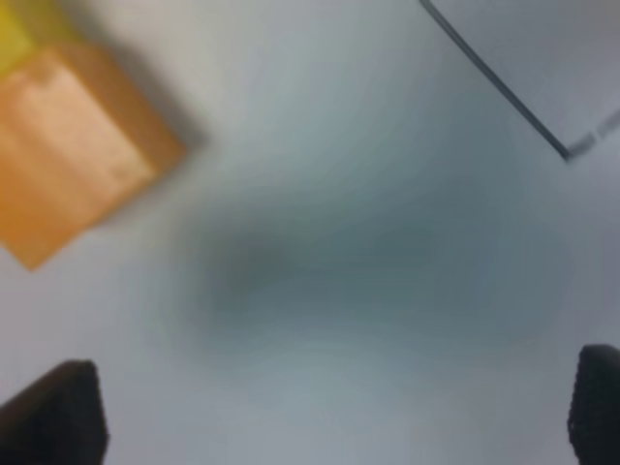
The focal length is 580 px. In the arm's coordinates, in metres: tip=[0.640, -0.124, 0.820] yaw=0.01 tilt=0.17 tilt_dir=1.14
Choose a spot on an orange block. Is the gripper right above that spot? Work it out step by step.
Orange block: at (84, 142)
Going straight down, the gripper lands at: (306, 281)
Error right in the image ≈ -0.056 m
Error up in the image ≈ 0.047 m
Image right, in the arm's axes = (cos(yaw), sin(yaw)) = (cos(0.01), sin(0.01)) = (1.000, 0.010)
Image up, in the arm's axes = (-sin(yaw), cos(yaw)) = (-0.010, 1.000)
Move = error right × image right + error up × image up = -0.056 × (1.000, 0.010) + 0.047 × (-0.010, 1.000) = (-0.056, 0.046) m
New position = tip + move = (0.640, -0.124) + (-0.056, 0.046) = (0.584, -0.078) m
Distance to move = √((-0.056)² + 0.046²) = 0.072 m
Lined up (within 0.02 m)? 0.072 ≥ 0.02, so no
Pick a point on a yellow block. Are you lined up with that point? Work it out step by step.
Yellow block: at (48, 21)
Going straight down, the gripper lands at: (306, 281)
Error right in the image ≈ -0.068 m
Error up in the image ≈ 0.077 m
Image right, in the arm's axes = (cos(yaw), sin(yaw)) = (cos(0.01), sin(0.01)) = (1.000, 0.010)
Image up, in the arm's axes = (-sin(yaw), cos(yaw)) = (-0.010, 1.000)
Move = error right × image right + error up × image up = -0.068 × (1.000, 0.010) + 0.077 × (-0.010, 1.000) = (-0.069, 0.076) m
New position = tip + move = (0.640, -0.124) + (-0.069, 0.076) = (0.571, -0.048) m
Distance to move = √((-0.069)² + 0.076²) = 0.103 m
Lined up (within 0.02 m)? 0.103 ≥ 0.02, so no
